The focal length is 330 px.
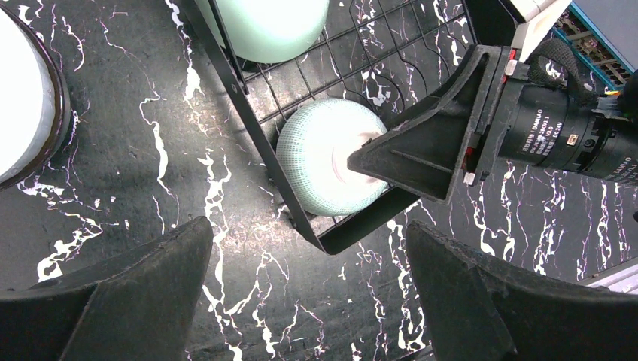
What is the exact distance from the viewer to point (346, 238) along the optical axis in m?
0.312

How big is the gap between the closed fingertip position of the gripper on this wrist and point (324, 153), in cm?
11.4

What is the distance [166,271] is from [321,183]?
175 millimetres

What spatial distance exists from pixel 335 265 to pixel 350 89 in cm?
18.8

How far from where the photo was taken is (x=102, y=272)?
8.2cm

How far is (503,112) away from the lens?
0.693 ft

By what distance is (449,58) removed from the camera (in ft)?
1.258

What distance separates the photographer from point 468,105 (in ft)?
0.651

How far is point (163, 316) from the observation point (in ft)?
0.328

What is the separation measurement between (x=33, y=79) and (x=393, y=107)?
0.306 meters

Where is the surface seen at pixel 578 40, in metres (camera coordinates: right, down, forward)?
(0.360, -0.195, 0.436)

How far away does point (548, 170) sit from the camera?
46.9 cm

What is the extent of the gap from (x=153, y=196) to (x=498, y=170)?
415mm

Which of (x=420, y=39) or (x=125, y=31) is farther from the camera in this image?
(x=420, y=39)

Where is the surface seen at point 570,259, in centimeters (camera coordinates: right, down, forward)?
(40.9, 12.1, 51.0)

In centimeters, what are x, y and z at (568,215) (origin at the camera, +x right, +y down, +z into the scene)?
(39.5, 4.9, 49.7)

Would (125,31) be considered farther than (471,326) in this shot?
Yes

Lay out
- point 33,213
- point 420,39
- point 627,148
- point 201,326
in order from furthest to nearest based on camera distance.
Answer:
point 420,39 → point 201,326 → point 33,213 → point 627,148

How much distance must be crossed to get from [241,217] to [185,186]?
59mm

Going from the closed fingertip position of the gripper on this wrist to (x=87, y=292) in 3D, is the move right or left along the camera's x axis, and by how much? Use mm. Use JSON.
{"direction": "left", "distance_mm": 44}

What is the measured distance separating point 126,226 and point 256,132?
5.57 inches

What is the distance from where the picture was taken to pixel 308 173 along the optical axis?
26.4 cm

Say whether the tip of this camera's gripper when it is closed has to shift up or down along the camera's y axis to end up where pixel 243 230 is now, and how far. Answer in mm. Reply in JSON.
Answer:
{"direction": "down", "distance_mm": 27}

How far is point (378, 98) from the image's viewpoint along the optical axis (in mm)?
354

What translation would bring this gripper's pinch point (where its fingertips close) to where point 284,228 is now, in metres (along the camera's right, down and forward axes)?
(-0.027, 0.027, 0.179)

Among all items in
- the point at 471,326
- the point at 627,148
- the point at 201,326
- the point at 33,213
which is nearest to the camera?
the point at 471,326
